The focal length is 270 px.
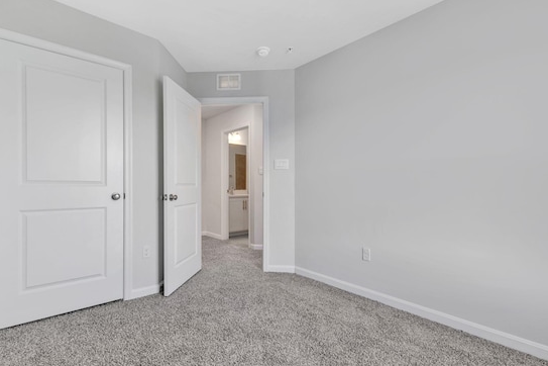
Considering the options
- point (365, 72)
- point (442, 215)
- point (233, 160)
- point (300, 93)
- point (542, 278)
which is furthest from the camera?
point (233, 160)

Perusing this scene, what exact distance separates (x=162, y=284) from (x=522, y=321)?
272cm

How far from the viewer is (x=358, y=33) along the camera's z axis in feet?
8.05

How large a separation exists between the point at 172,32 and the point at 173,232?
1802 mm

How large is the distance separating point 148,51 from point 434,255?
9.76 ft

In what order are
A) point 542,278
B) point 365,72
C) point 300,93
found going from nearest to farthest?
point 542,278 < point 365,72 < point 300,93

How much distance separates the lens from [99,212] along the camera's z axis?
2176 mm

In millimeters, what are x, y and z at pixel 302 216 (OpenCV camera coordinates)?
(318, 389, 3053)

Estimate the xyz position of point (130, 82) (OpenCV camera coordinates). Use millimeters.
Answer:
(-1256, -875, 2346)

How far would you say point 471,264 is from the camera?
185 centimetres

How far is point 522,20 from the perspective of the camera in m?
1.69

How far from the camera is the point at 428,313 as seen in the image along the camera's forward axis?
203 centimetres

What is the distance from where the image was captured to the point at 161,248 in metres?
2.58

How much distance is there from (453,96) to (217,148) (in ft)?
13.8

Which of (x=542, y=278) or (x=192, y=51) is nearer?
(x=542, y=278)

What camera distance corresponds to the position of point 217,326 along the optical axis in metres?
1.86

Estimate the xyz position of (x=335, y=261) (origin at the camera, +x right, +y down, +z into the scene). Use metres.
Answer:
(0.62, 0.79, 2.70)

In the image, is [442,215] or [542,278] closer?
[542,278]

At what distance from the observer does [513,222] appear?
1691mm

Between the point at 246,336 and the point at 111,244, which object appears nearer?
the point at 246,336

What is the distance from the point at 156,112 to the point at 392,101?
6.94 ft

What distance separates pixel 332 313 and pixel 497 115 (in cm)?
177

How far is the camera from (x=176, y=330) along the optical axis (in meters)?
1.80
